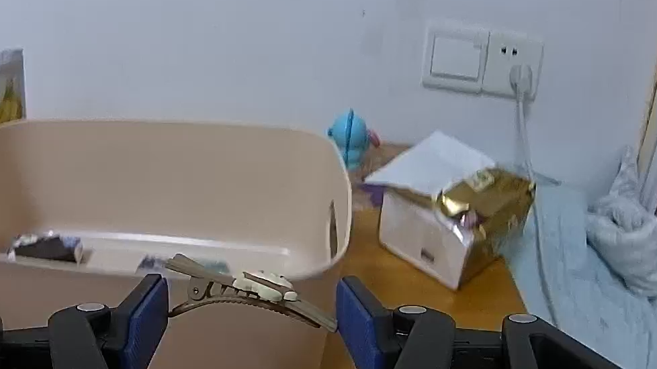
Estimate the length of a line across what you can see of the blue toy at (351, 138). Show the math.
Actual size ≈ 5.3 cm
Edges: (336, 120), (363, 153)
Size in the image = √((363 − 336)² + (153 − 120)²) = 43 px
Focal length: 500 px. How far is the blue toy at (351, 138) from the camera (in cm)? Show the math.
Depth = focal length × actual size / size in the image = 500 × 5.3 / 43 = 61.6 cm
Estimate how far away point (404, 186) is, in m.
0.425
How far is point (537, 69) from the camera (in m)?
0.613
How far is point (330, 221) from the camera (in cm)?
36.3
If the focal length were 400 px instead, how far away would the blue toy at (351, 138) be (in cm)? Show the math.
Depth = focal length × actual size / size in the image = 400 × 5.3 / 43 = 49.3 cm
